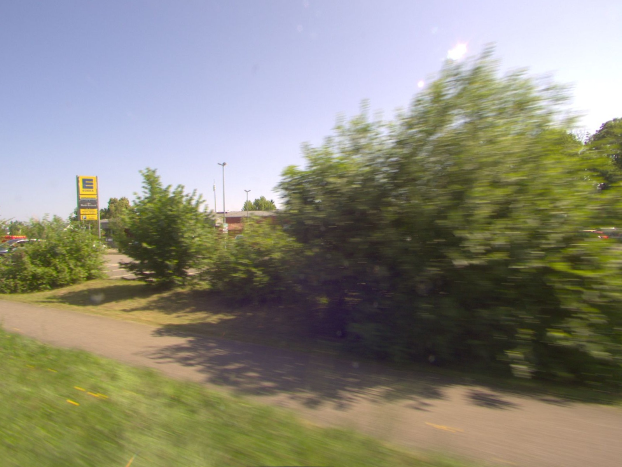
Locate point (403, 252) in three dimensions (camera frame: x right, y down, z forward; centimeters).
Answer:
(127, 25, 536)

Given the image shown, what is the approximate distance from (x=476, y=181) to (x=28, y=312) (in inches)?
380

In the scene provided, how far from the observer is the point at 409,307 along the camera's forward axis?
5.42m

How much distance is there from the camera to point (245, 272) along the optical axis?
9.13 metres

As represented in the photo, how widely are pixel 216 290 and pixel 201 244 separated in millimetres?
1618

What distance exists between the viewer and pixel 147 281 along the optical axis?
37.9 feet

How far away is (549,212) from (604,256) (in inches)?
53.4

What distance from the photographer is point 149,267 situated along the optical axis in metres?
11.2

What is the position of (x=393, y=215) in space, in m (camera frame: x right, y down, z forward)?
(1.29, -0.27, 6.11)

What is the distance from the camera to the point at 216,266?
10.1 m

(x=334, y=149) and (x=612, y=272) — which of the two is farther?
(x=334, y=149)

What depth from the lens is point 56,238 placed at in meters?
13.9

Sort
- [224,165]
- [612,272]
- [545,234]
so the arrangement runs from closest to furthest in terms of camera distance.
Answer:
[612,272] → [545,234] → [224,165]

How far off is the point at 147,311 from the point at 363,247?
6329 mm

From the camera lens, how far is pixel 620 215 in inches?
198

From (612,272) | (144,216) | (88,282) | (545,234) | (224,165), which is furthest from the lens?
(224,165)

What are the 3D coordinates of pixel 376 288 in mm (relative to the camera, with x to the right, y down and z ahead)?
(955, 789, 5706)

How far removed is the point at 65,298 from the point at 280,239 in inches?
288

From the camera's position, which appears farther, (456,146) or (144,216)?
(144,216)

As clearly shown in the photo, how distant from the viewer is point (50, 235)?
13557 mm

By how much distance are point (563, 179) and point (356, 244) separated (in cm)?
270

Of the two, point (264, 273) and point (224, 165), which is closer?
point (264, 273)

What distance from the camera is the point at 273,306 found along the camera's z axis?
8.97m
